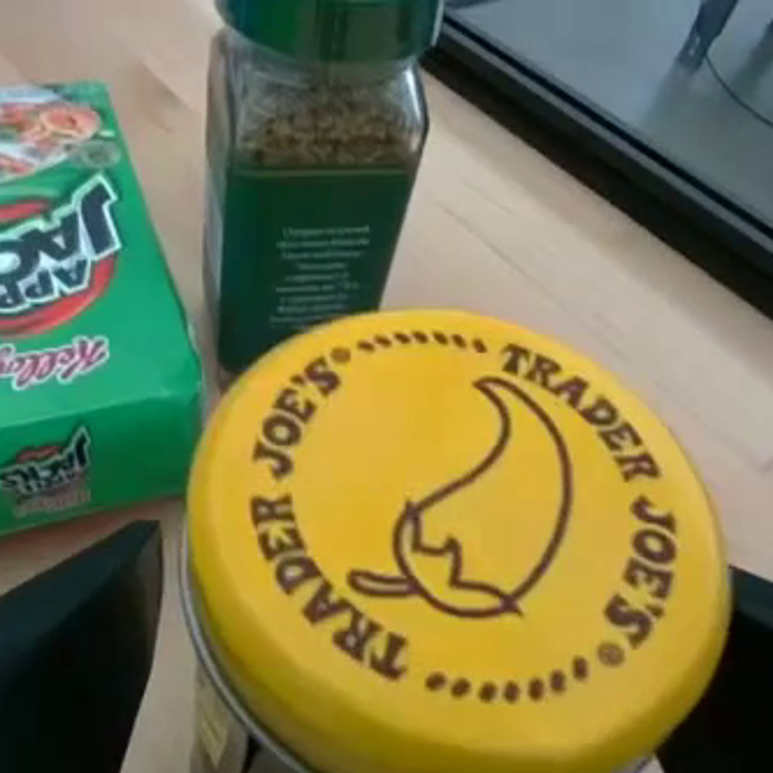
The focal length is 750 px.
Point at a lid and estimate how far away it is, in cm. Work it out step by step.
Location: (463, 569)
Endpoints: (193, 564), (723, 564)
Span in the image = 723 − 193 = 530 px
True span ≈ 4.5 cm
Distance from the camera = focal length × true span ÷ span in the image = 750 × 4.5 ÷ 530 = 6.4 cm
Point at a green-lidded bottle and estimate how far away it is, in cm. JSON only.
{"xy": [319, 112], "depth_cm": 14.5}
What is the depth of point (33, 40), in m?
0.313
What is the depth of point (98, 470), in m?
0.160
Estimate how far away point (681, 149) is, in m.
1.977
